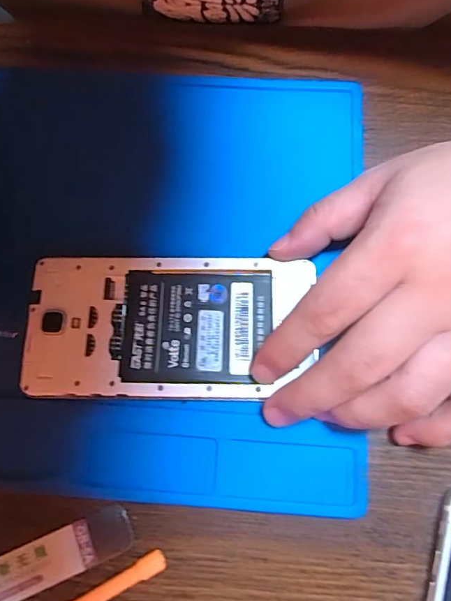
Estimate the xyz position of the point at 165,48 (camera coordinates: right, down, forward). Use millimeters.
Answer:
(-39, -163, 280)

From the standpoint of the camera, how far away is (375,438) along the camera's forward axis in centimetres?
20.9

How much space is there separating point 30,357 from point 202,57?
20.5 cm

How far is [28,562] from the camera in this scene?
201 millimetres

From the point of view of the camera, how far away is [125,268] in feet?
0.730

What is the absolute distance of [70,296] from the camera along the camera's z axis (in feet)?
0.720

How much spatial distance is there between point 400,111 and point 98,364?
216 mm

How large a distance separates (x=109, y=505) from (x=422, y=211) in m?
0.188

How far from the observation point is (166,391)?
0.208 m

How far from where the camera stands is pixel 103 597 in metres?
0.193

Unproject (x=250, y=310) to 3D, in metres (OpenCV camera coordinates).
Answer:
(0.013, 0.005, 0.219)

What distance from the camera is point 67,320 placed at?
21.6 centimetres

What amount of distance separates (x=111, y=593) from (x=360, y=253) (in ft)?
0.589

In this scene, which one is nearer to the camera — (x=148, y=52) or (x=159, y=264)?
(x=159, y=264)

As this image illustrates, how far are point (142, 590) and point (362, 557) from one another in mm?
99

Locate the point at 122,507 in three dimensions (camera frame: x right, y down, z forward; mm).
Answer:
(-48, 96, 207)

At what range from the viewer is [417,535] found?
199mm

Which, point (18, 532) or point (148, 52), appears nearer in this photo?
point (18, 532)

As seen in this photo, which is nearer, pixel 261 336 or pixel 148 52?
pixel 261 336

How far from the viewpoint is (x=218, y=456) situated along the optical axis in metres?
0.208

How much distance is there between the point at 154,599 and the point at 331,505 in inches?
3.52
